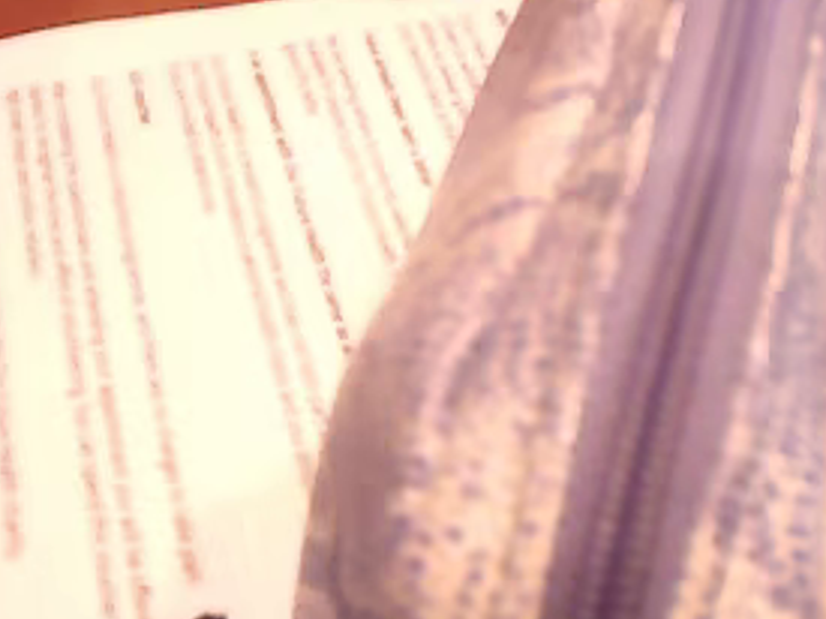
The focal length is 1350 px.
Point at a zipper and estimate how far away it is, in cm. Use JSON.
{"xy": [695, 256], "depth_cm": 11.3}
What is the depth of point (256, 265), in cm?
24.9
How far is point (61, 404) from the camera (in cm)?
22.6
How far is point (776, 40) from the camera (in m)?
0.124
